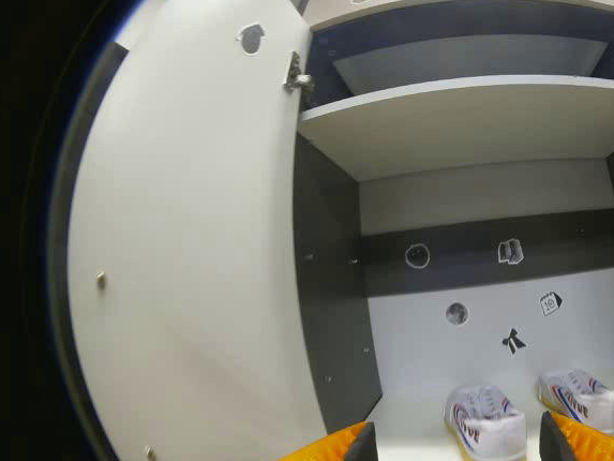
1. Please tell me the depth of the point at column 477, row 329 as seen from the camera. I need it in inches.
19.4 inches
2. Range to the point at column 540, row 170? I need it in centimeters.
48.7 centimeters
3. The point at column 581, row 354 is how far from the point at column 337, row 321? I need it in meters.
0.431 meters
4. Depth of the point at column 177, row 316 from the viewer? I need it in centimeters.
23.0 centimeters
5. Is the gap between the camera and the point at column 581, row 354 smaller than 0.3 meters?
no
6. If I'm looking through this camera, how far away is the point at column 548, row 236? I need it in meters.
0.466 meters
